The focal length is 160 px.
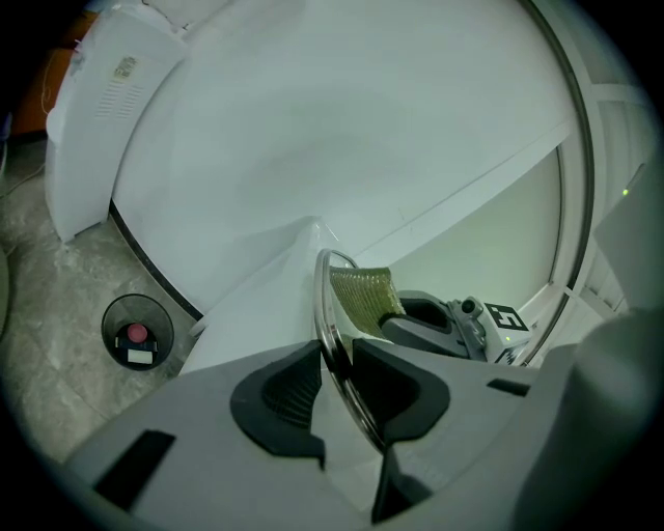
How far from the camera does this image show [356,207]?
1.360ft

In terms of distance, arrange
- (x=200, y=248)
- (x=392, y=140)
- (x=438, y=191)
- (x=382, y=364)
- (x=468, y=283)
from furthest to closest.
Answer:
1. (x=468, y=283)
2. (x=200, y=248)
3. (x=438, y=191)
4. (x=392, y=140)
5. (x=382, y=364)

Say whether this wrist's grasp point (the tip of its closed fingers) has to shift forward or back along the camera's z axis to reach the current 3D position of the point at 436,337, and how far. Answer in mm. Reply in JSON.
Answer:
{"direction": "forward", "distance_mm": 25}

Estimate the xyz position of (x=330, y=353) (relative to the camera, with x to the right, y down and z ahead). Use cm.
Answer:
(-0.2, 6.0, 9.8)

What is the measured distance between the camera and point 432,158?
34.7 cm

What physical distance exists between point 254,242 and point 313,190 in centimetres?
23.9

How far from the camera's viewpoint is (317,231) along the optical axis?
0.402m

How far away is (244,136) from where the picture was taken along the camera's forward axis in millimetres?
317

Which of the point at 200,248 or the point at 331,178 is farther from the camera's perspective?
the point at 200,248

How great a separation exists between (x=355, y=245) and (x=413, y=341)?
35.5cm

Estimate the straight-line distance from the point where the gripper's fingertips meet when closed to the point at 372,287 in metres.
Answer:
0.050

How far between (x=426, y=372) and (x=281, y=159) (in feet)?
1.553

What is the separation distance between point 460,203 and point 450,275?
18.29 inches

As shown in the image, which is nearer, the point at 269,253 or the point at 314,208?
the point at 314,208

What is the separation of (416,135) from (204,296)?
0.937 metres

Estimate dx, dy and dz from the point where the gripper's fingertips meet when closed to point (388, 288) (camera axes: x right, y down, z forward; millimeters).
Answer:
(40, -33, 21)

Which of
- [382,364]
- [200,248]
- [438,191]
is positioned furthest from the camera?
[200,248]

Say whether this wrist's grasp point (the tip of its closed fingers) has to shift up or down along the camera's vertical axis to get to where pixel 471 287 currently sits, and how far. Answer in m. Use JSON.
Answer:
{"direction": "down", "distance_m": 0.088}

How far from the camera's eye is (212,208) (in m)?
0.402

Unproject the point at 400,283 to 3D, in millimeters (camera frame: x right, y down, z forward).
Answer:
(329, 91, 722)

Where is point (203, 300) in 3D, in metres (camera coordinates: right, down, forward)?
(-0.563, 0.154, 0.563)

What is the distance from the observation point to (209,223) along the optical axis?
42.2cm

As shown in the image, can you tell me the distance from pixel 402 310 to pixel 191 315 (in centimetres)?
92.5

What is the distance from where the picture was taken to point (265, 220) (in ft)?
1.396

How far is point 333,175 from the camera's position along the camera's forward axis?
376mm

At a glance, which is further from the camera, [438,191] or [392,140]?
[438,191]

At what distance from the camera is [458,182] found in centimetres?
37.3
